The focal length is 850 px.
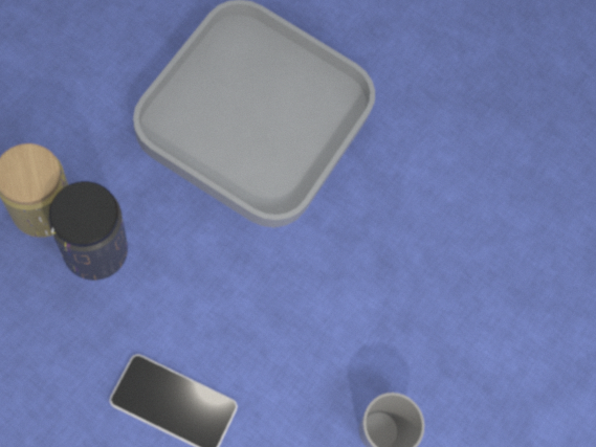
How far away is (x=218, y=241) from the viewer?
116.4 cm

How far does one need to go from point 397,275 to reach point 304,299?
5.39 inches

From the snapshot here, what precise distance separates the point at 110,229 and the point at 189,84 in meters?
0.327

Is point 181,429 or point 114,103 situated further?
point 114,103

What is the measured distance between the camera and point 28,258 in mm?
1122

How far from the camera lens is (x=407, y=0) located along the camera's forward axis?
4.383 feet

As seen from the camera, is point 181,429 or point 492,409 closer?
point 181,429

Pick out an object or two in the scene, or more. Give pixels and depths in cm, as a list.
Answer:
- phone [173, 403]: 107.6 cm
- jar [88, 229]: 98.7 cm
- tray [254, 112]: 123.3 cm

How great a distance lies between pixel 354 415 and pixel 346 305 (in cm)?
14.7

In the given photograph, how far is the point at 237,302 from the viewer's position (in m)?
1.139

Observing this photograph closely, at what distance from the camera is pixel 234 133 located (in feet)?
3.995

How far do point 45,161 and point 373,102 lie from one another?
0.474m

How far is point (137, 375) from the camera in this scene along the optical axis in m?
1.082

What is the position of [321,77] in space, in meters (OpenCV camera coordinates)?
(0.034, -0.218, 1.266)

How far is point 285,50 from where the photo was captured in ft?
4.179

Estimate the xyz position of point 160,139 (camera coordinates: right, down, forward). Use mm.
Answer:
(-195, -119, 1200)

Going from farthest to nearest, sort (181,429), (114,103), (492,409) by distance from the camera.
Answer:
(114,103) → (492,409) → (181,429)

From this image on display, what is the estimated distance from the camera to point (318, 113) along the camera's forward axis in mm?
1246
